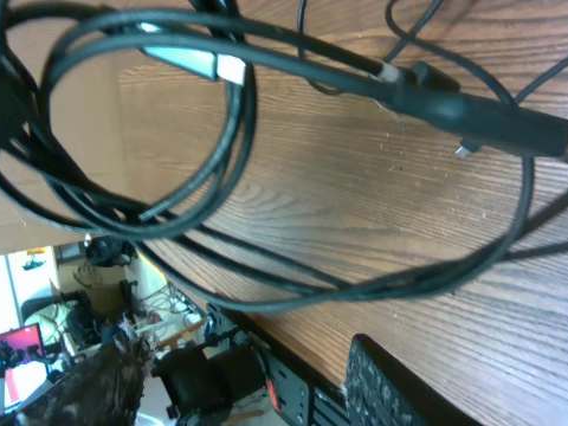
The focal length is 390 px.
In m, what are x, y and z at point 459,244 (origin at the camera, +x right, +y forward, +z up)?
(0.132, 0.302, -0.024)

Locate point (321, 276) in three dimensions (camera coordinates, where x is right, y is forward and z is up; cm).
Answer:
(3.9, 42.2, -6.9)

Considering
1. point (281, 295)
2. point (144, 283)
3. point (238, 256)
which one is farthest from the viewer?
point (144, 283)

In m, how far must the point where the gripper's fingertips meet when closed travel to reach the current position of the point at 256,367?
0.422

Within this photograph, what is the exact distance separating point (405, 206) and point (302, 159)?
129 mm

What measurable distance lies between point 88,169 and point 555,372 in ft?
2.832

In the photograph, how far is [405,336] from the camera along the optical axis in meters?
0.356

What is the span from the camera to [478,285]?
29.7 cm

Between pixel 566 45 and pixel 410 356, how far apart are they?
0.262 m

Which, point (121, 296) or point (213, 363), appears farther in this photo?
point (121, 296)

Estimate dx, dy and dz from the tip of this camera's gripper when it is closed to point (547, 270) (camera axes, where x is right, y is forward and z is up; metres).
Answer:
(0.177, 0.166, -0.003)

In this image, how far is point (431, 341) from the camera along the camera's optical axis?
0.337 meters

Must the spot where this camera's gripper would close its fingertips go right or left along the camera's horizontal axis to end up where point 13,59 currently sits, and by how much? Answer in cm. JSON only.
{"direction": "left", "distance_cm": 6.4}

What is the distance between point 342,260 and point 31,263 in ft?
11.686

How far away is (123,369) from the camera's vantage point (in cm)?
7.3

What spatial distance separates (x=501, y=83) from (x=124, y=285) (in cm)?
386.0

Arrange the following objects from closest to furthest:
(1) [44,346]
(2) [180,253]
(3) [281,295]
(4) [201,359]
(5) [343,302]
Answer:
(5) [343,302], (4) [201,359], (3) [281,295], (2) [180,253], (1) [44,346]

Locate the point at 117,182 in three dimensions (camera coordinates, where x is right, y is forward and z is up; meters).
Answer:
(-0.396, 0.883, 0.072)

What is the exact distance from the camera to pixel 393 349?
36.8 cm

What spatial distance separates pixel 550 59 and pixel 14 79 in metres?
0.274

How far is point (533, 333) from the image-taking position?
27.4 cm

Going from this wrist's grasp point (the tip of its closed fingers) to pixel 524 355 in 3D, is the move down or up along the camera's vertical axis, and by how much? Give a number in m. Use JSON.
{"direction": "down", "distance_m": 0.065}

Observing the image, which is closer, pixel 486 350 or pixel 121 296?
pixel 486 350

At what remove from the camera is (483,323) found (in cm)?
29.9

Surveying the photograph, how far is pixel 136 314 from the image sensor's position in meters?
3.630

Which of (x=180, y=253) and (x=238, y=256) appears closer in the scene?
(x=238, y=256)

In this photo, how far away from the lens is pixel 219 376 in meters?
0.447
